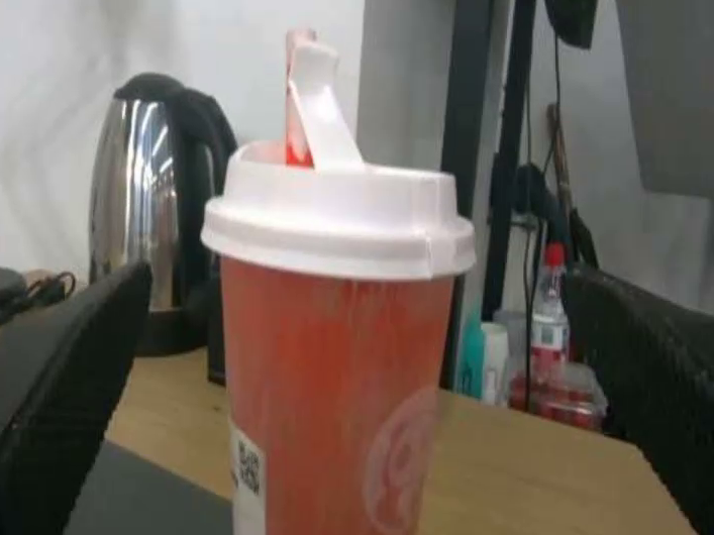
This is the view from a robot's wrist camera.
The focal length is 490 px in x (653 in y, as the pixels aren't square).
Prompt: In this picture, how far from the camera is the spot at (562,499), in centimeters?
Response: 40.5 cm

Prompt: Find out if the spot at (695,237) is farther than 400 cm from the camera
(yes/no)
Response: No

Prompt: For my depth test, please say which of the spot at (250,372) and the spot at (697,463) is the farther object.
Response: The spot at (250,372)

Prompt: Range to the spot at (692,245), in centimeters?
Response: 229.1 cm

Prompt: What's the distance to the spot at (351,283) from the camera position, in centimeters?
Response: 12.2 cm

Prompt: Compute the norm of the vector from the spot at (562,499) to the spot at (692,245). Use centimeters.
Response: 230.4 cm

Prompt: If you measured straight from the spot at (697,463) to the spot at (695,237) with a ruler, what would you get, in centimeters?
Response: 259.8 cm

